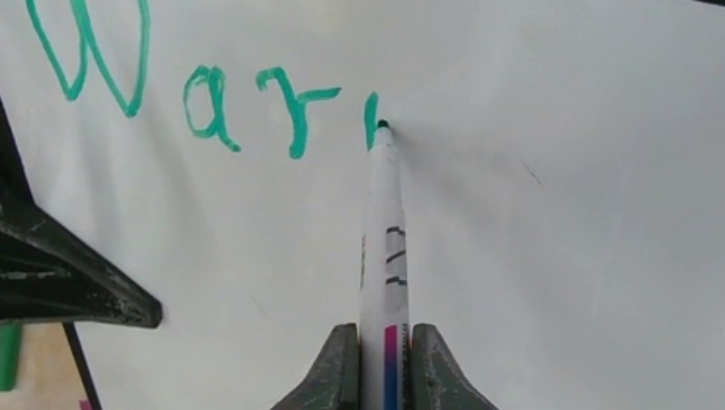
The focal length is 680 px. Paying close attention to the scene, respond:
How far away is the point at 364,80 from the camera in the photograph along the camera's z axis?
185mm

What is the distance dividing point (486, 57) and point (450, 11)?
0.049 feet

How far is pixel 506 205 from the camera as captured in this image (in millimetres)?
200

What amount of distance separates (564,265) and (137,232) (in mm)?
147

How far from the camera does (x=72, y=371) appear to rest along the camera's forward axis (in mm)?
394

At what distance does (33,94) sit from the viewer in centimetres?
22.1

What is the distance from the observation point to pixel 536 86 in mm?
176

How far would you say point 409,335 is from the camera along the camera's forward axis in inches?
4.99

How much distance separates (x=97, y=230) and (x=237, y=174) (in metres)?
0.069

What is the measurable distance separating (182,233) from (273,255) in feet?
0.108

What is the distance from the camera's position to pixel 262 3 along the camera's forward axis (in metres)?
0.180

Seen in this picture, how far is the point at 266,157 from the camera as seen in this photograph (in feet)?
0.680

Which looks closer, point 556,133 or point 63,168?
point 556,133

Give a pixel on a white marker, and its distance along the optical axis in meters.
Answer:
[384,224], 0.161 meters

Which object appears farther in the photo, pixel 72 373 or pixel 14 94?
pixel 72 373

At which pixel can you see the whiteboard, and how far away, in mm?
(717, 255), 186 mm

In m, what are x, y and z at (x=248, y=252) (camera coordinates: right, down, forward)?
(-0.038, 0.016, 0.233)

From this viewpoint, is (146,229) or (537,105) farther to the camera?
(146,229)

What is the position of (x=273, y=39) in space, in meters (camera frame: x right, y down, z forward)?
(-0.023, -0.044, 0.184)
